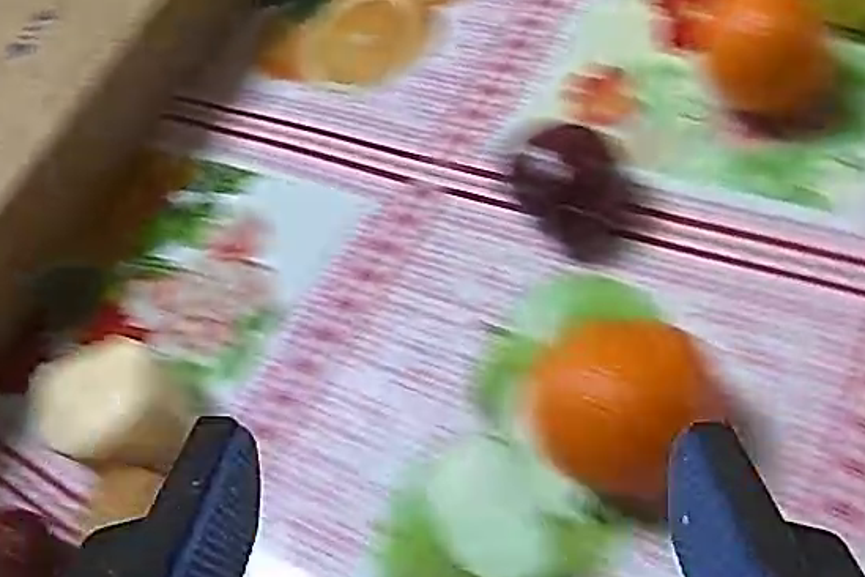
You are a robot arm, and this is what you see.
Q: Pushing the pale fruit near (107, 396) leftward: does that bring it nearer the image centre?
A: no
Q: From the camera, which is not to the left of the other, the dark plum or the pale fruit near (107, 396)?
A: the dark plum
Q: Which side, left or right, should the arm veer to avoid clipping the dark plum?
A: left
